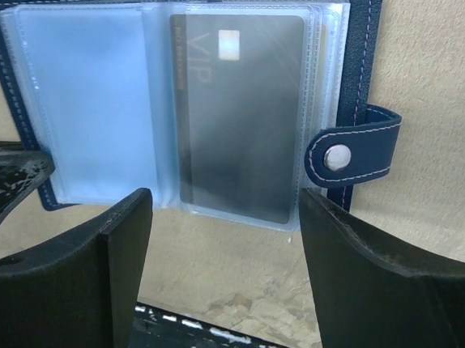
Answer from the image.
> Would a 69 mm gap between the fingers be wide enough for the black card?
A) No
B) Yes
B)
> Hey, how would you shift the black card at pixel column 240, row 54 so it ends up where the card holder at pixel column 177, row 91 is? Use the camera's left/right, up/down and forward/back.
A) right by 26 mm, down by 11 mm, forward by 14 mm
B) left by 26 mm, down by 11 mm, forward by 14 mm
B)
